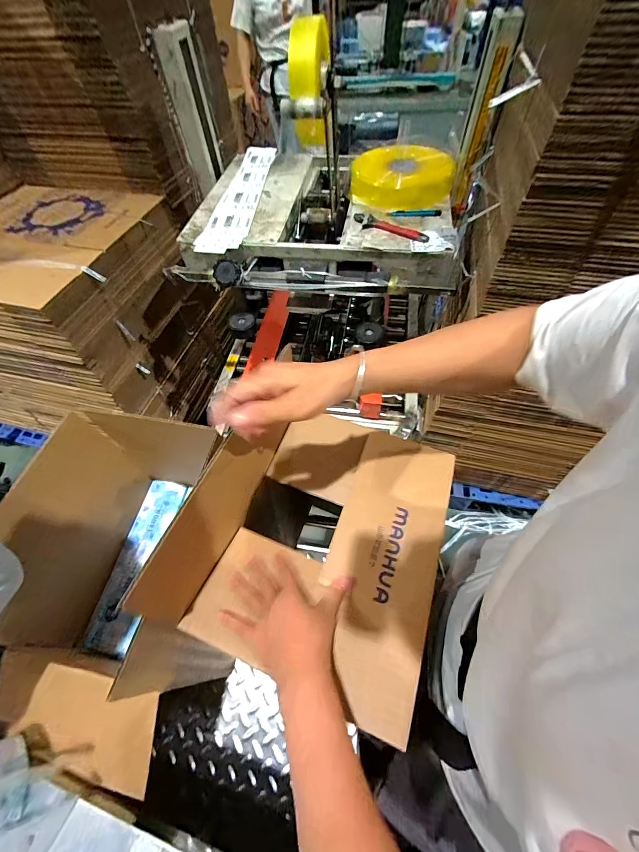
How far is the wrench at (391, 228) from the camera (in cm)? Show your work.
Edge pixels: (354, 218), (428, 236)
Physical size across the line of sight: about 18.7 cm
Size in pixels = sqrt((428 - 354)^2 + (236 - 218)^2) = 76 px
Focal length: about 330 px
Depth = focal length * physical size / size in pixels = 330 * 18.7 / 76 = 81.2 cm
